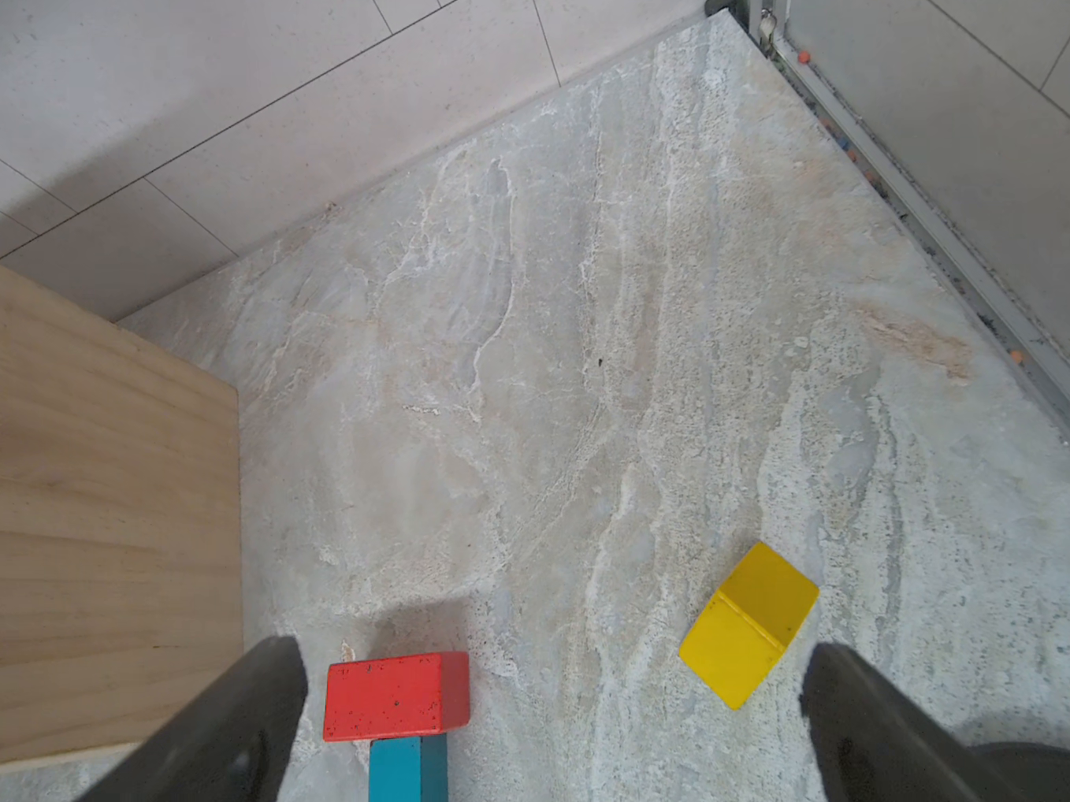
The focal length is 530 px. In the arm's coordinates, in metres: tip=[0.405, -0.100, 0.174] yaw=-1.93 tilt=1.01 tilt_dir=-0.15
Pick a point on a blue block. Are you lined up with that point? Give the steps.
Blue block: at (408, 761)
Spot straight below the gripper: (672, 669)
Error right in the image ≈ -0.111 m
Error up in the image ≈ -0.033 m
Image right, in the arm's axes = (cos(yaw), sin(yaw)) = (cos(-1.93), sin(-1.93)) = (-0.352, -0.936)
Image up, in the arm's axes = (-sin(yaw), cos(yaw)) = (0.936, -0.352)
Move = error right × image right + error up × image up = -0.111 × (-0.352, -0.936) + (-0.033) × (0.936, -0.352) = (0.008, 0.116) m
New position = tip + move = (0.405, -0.100) + (0.008, 0.116) = (0.413, 0.016) m
Distance to move = √(0.008² + 0.116²) = 0.116 m
Lined up (within 0.02 m)? 0.116 ≥ 0.02, so no
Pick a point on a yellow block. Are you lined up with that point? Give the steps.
Yellow block: at (744, 630)
Spot straight below the gripper: (672, 669)
Error right in the image ≈ 0.032 m
Error up in the image ≈ 0.012 m
Image right, in the arm's axes = (cos(yaw), sin(yaw)) = (cos(-1.93), sin(-1.93)) = (-0.352, -0.936)
Image up, in the arm's axes = (-sin(yaw), cos(yaw)) = (0.936, -0.352)
Move = error right × image right + error up × image up = 0.032 × (-0.352, -0.936) + 0.012 × (0.936, -0.352) = (0.000, -0.034) m
New position = tip + move = (0.405, -0.100) + (0.000, -0.034) = (0.405, -0.134) m
Distance to move = √(0.000² + (-0.034)²) = 0.034 m
Lined up (within 0.02 m)? 0.034 ≥ 0.02, so no
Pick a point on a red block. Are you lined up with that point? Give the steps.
Red block: at (387, 696)
Spot straight below the gripper: (672, 669)
Error right in the image ≈ -0.122 m
Error up in the image ≈ -0.011 m
Image right, in the arm's axes = (cos(yaw), sin(yaw)) = (cos(-1.93), sin(-1.93)) = (-0.352, -0.936)
Image up, in the arm's axes = (-sin(yaw), cos(yaw)) = (0.936, -0.352)
Move = error right × image right + error up × image up = -0.122 × (-0.352, -0.936) + (-0.011) × (0.936, -0.352) = (0.033, 0.118) m
New position = tip + move = (0.405, -0.100) + (0.033, 0.118) = (0.438, 0.018) m
Distance to move = √(0.033² + 0.118²) = 0.123 m
Lined up (within 0.02 m)? 0.123 ≥ 0.02, so no
